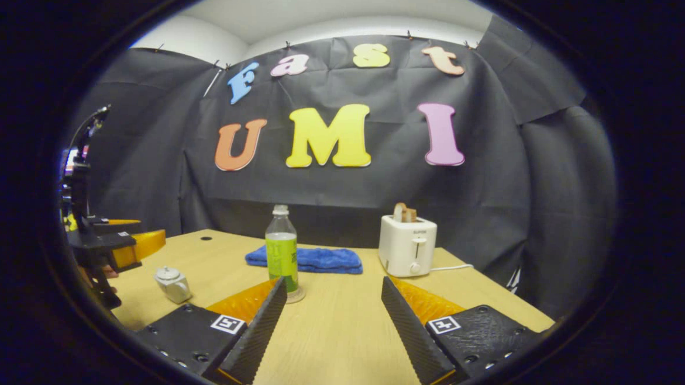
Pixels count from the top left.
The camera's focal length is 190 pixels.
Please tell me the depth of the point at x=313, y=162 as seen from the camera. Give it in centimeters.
73.8 cm
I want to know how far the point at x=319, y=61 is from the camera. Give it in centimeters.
82.1 cm
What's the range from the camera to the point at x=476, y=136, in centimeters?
58.3 cm
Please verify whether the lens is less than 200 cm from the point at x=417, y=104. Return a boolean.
true
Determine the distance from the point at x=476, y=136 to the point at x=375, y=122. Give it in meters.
0.427 m
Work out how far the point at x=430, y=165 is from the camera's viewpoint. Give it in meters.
0.631 m
